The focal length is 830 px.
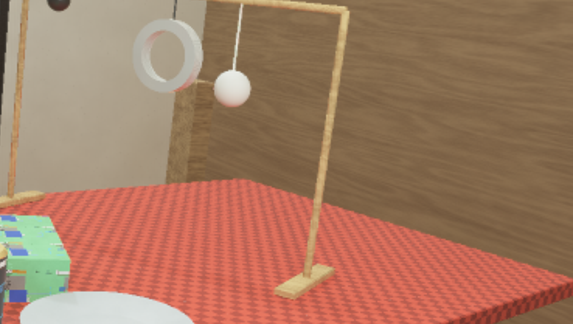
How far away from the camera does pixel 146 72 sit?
49.08 inches

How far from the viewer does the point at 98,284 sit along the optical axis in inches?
42.15

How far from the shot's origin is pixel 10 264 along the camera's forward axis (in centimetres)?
94.9

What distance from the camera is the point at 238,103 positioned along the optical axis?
120.9 cm

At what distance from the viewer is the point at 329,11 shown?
114.8 cm

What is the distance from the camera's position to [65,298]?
0.962 meters
